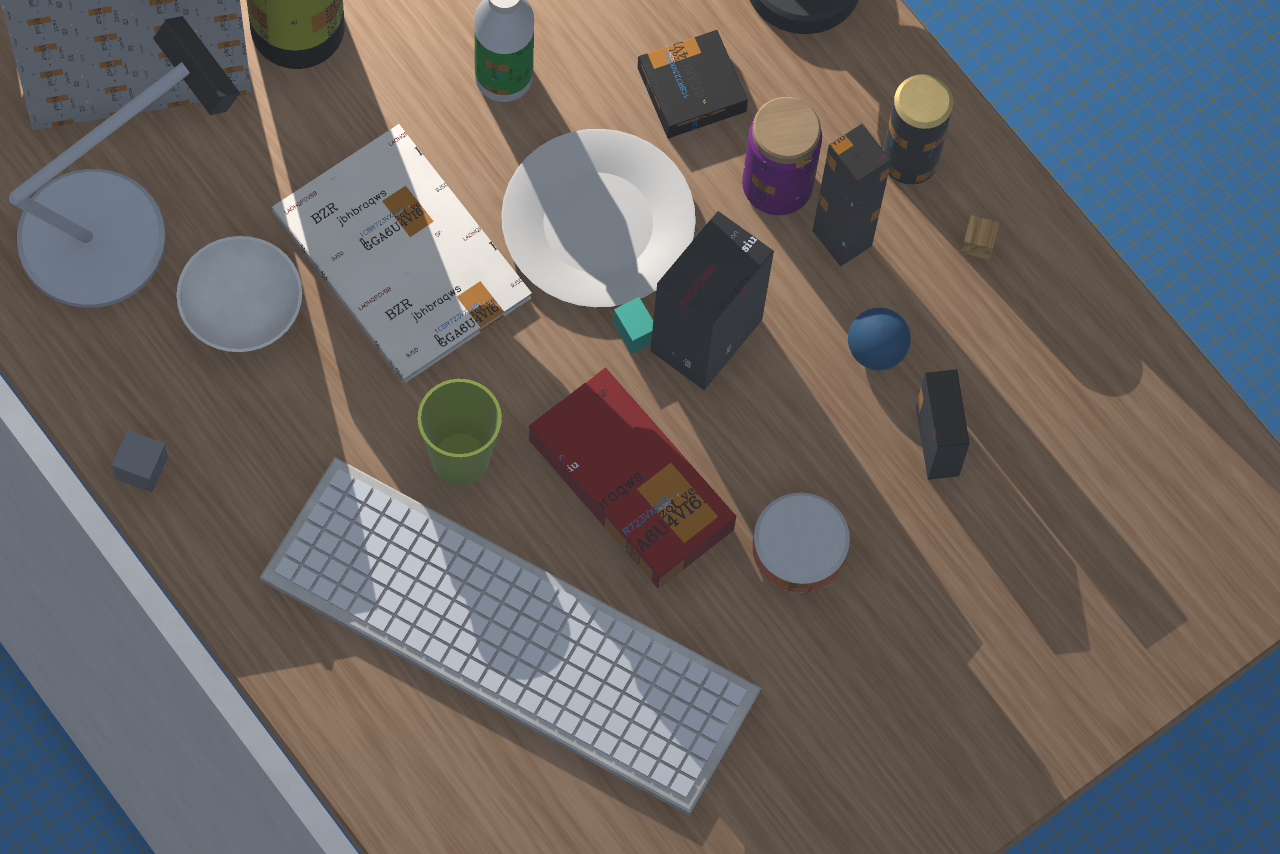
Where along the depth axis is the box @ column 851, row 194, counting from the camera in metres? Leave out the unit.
3.60
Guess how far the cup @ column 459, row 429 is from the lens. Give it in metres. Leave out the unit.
3.66
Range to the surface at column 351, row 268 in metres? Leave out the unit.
3.71
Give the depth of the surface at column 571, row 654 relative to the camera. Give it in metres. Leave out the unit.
3.59
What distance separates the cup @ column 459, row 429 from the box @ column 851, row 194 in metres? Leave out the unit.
0.41
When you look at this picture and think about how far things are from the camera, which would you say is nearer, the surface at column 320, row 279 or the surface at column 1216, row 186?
surface at column 320, row 279
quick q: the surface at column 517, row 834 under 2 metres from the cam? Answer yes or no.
no
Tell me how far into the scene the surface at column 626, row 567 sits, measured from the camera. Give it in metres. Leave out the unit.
3.64
